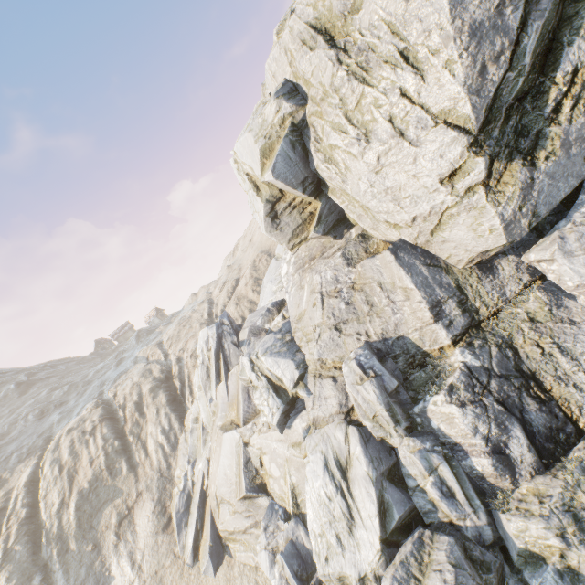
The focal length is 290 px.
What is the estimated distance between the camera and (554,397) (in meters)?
10.7

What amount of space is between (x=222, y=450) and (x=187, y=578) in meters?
7.59

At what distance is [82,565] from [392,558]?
85.5 ft

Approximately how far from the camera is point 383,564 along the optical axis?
427 inches

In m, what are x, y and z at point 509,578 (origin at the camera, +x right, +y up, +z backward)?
(7.23, -9.51, -9.74)

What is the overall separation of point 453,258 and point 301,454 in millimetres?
13001

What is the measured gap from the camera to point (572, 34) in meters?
9.16

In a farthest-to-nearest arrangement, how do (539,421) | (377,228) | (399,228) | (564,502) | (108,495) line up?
1. (108,495)
2. (377,228)
3. (399,228)
4. (539,421)
5. (564,502)

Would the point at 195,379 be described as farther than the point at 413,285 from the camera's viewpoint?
Yes

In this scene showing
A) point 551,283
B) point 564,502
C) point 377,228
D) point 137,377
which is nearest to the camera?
point 564,502

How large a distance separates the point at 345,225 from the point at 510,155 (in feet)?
28.5

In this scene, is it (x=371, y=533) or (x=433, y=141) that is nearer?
(x=433, y=141)

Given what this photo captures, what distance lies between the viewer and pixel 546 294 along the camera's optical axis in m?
11.3

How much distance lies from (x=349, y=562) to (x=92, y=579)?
22.6 metres

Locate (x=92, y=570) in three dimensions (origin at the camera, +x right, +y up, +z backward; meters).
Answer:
(-15.26, -21.26, -22.34)

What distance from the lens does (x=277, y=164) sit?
1595cm

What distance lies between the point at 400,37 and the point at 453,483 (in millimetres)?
16350

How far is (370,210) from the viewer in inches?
572

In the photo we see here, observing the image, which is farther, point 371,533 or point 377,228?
point 377,228

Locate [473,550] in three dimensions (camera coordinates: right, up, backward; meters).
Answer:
(6.08, -8.66, -9.80)

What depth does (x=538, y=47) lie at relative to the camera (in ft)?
30.6

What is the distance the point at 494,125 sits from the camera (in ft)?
33.0

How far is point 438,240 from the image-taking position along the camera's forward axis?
1318 centimetres
